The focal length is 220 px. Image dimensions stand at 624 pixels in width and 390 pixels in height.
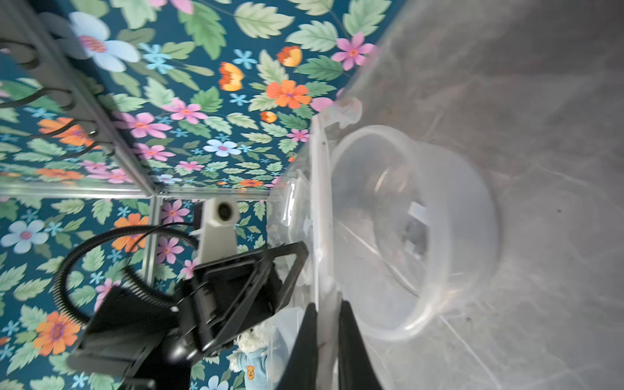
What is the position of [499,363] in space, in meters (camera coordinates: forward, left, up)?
(0.155, -0.128, -0.115)

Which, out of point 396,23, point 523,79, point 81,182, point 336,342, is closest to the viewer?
point 336,342

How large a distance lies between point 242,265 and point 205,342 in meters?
0.06

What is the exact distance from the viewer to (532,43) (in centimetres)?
14.5

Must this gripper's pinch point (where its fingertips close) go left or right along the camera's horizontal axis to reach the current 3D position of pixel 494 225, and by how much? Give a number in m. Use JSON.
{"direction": "right", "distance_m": 0.129}

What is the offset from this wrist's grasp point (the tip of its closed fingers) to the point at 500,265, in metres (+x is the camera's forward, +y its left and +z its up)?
(0.062, -0.129, 0.001)

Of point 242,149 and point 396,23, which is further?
point 242,149

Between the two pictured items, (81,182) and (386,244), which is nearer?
(386,244)

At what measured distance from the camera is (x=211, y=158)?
2.022 ft

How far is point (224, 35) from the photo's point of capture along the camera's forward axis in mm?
286

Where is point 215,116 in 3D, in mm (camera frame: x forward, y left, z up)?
(449, 215, 143)

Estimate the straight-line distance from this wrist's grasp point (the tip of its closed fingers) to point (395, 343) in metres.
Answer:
0.20

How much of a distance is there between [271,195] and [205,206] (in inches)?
24.13

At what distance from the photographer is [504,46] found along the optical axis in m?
0.16

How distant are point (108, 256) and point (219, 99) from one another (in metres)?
0.68

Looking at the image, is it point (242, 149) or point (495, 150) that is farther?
point (242, 149)

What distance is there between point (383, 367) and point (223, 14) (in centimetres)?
43.9

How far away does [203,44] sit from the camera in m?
0.30

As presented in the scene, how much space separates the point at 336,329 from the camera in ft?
0.25

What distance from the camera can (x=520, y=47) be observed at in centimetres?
15.1

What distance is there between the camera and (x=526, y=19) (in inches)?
5.86

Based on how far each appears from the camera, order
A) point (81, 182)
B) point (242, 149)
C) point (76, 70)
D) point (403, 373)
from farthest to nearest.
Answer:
point (81, 182) > point (242, 149) > point (76, 70) > point (403, 373)

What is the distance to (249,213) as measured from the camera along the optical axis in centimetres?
94.5

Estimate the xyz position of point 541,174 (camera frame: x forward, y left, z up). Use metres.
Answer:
(0.138, -0.141, 0.010)

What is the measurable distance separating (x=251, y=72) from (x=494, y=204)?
1.161 ft

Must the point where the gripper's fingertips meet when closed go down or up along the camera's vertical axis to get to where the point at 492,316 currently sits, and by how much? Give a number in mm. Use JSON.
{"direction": "down", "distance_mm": 36}

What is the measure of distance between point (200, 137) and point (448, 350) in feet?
1.87
